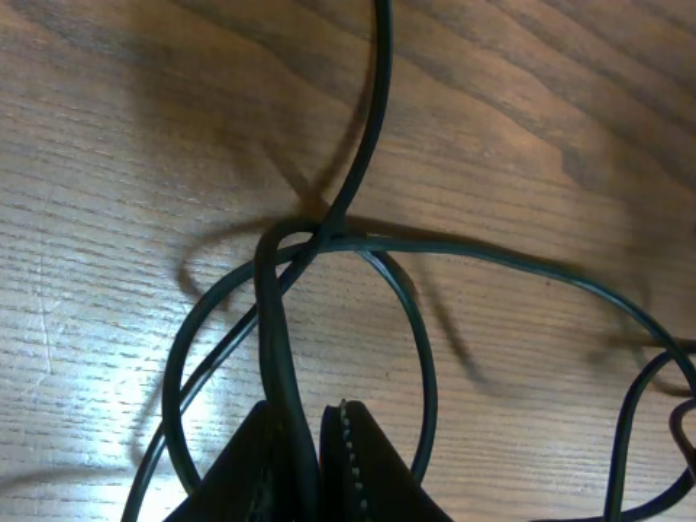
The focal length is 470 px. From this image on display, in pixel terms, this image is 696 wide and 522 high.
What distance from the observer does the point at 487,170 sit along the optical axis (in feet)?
0.550

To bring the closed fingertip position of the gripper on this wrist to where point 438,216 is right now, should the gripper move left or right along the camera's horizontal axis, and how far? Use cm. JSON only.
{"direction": "right", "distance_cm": 4.0}

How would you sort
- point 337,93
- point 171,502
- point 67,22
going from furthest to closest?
point 171,502
point 337,93
point 67,22

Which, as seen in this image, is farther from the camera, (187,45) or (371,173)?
(371,173)

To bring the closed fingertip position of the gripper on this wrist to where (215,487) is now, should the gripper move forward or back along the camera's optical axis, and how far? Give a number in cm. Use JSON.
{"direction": "back", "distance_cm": 3.5}

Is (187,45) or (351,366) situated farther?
(351,366)

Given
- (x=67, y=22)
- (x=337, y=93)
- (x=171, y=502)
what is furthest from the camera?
(x=171, y=502)

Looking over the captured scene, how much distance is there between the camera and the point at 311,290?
6.29 inches

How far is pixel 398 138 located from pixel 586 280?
0.329 feet

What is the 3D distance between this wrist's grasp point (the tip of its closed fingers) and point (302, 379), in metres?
0.075

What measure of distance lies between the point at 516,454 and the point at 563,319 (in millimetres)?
66

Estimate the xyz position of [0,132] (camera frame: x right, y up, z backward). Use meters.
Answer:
(-0.092, 0.034, -0.117)

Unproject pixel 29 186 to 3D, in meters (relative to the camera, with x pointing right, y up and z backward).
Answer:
(-0.088, 0.021, -0.123)

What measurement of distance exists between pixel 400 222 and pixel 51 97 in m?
0.111

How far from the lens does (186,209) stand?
0.139m

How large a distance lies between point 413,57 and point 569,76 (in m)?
0.058

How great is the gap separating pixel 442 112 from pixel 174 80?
8.4 centimetres

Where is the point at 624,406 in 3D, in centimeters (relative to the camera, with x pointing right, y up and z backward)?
(12.6, -6.7, -22.4)

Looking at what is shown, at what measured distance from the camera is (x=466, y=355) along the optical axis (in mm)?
189

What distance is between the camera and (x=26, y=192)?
0.405ft

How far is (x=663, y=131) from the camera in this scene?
186 mm

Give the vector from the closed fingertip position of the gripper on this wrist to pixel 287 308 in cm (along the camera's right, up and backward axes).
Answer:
(-1.2, 1.8, -6.4)

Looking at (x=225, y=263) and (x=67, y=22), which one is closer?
(x=67, y=22)

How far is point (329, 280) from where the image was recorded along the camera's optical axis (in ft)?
0.528

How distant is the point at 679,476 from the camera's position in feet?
0.847

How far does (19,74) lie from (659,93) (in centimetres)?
21.0

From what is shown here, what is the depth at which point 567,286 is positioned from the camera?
0.639ft
